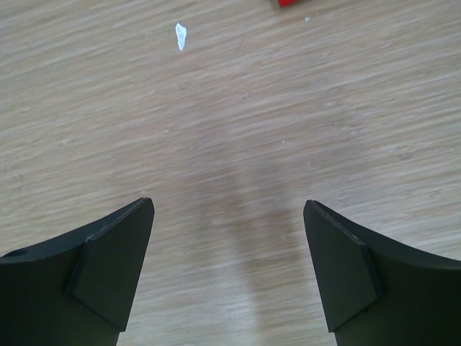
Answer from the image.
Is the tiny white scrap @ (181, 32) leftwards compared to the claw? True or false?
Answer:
True
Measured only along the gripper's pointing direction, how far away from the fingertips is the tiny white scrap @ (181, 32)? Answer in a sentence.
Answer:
To be level with the tiny white scrap @ (181, 32), the gripper must still advance 192 mm.
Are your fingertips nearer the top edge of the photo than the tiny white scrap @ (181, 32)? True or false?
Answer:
False.
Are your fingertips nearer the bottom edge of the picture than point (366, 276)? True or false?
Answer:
False.
